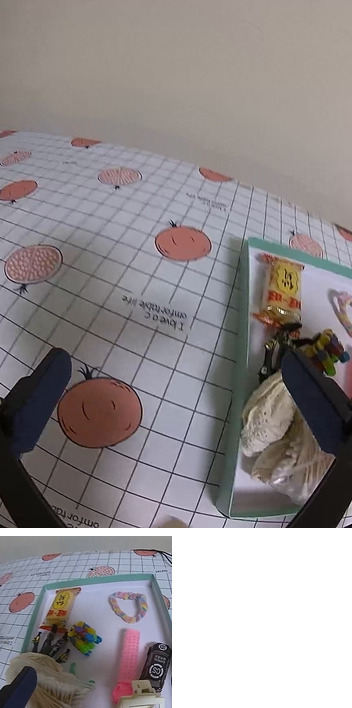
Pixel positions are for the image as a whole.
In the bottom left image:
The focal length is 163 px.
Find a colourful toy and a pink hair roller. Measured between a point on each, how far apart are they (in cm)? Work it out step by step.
Colourful toy: at (84, 637), depth ~ 22.4 cm
Pink hair roller: at (127, 660), depth ~ 20.3 cm
Offset in the image plane ~ 6.3 cm
Depth offset = 22.4 - 20.3 = 2.1 cm
Total distance = sqrt(offset in the image plane**2 + depth offset**2) = sqrt(6.3**2 + 2.1**2) = 6.6 cm
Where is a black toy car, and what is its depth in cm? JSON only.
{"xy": [157, 666], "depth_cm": 18.8}
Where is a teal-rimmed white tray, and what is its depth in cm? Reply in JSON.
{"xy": [164, 602], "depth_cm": 25.2}
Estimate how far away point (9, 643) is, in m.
0.278
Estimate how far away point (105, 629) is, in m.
0.269
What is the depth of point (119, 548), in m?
0.471
